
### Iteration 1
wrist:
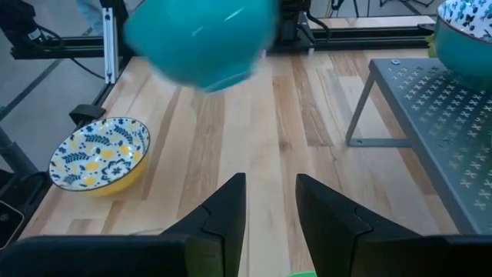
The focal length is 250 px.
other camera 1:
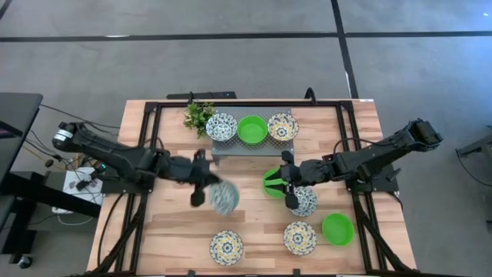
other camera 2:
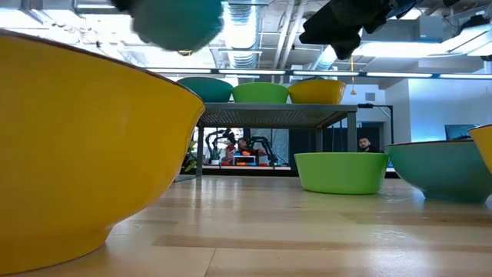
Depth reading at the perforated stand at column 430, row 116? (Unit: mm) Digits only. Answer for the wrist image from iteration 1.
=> 216
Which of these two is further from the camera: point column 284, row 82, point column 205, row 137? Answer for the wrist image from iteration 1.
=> point column 284, row 82

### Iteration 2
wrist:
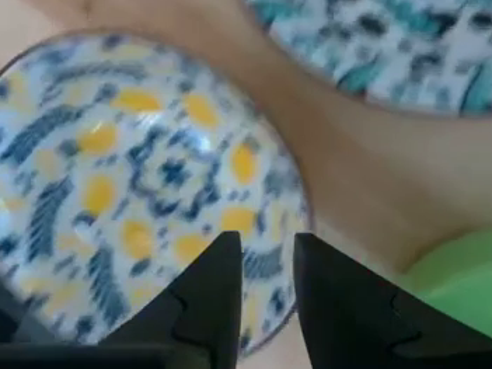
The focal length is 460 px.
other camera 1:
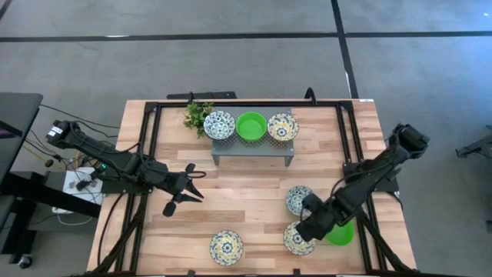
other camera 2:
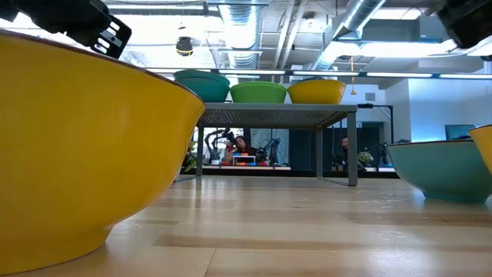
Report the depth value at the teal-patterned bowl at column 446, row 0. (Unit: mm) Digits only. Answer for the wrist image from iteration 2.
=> 140
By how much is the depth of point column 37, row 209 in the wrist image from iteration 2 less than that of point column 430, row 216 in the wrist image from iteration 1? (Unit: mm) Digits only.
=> 105
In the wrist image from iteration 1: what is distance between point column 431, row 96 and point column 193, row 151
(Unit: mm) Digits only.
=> 299
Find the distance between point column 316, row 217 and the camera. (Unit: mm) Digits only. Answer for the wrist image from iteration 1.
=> 81
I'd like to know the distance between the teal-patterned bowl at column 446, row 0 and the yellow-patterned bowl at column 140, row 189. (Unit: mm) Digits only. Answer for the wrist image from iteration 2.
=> 132
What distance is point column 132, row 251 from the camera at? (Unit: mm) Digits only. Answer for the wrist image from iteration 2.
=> 196
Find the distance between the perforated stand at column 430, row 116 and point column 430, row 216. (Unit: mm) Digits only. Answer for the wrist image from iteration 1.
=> 148
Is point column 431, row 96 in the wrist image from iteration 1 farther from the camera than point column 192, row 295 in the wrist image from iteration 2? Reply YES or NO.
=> YES
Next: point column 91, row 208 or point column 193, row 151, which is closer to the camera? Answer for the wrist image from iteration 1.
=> point column 91, row 208
